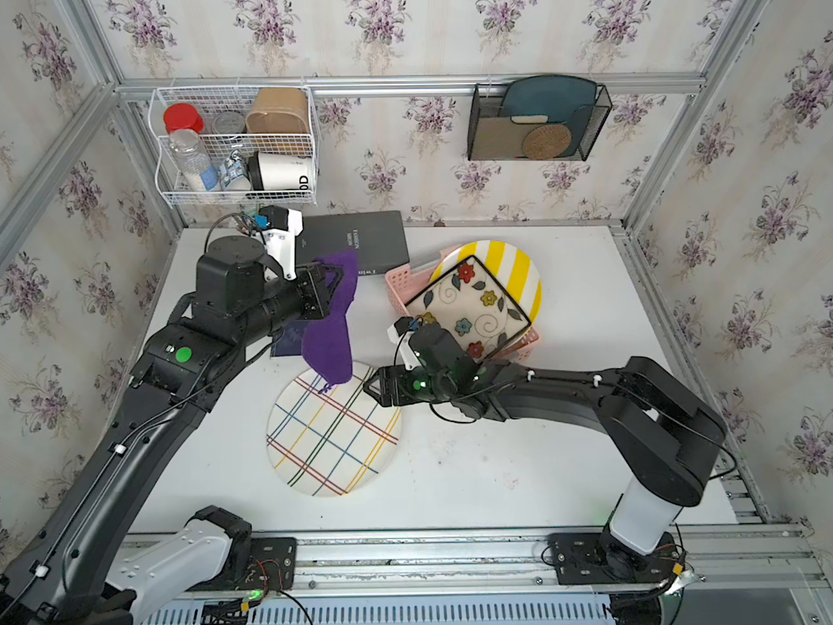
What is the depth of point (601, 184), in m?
1.20
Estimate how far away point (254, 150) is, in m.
0.96
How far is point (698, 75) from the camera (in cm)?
96.6
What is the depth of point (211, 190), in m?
0.95
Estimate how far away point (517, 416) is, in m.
0.63
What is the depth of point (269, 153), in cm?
97.2
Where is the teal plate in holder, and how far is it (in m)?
(567, 101), 0.961 m
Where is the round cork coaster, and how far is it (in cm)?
(544, 142), 99.2 cm
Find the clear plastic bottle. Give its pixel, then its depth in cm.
(191, 161), 93.8 cm
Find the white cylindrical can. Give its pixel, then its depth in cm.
(268, 171), 95.0 cm
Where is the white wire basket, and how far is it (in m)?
(216, 146), 0.954 m
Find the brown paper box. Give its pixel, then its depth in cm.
(277, 110), 89.0 cm
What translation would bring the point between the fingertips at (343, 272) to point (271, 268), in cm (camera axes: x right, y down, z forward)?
-5.8, -0.6, -17.4
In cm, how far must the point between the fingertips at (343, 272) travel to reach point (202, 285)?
23.3
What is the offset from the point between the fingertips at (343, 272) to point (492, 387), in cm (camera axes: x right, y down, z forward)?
20.1, 15.1, -4.3
